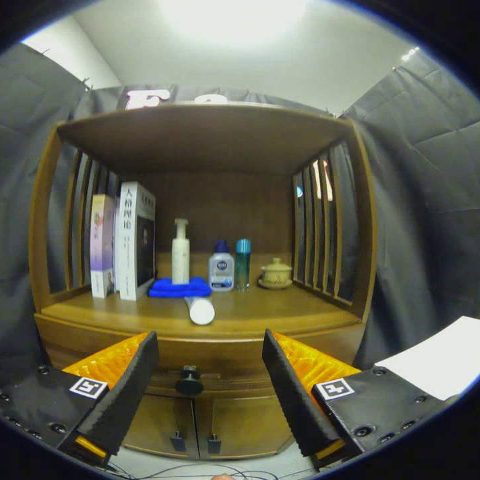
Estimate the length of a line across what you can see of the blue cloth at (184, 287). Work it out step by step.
Actual size ≈ 12.6 cm
Edge pixels: (150, 288), (209, 287)
Apparent size = √((209 − 150)² + (288 − 287)²) = 59 px
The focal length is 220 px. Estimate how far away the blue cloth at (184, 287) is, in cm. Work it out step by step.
Depth = focal length × actual size ÷ apparent size = 220 × 12.6 ÷ 59 = 47.0 cm
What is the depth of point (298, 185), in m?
0.58
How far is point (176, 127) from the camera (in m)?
0.35
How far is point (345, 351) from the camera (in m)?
0.26
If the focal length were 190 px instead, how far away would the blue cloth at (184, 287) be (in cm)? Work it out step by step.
Depth = focal length × actual size ÷ apparent size = 190 × 12.6 ÷ 59 = 40.6 cm
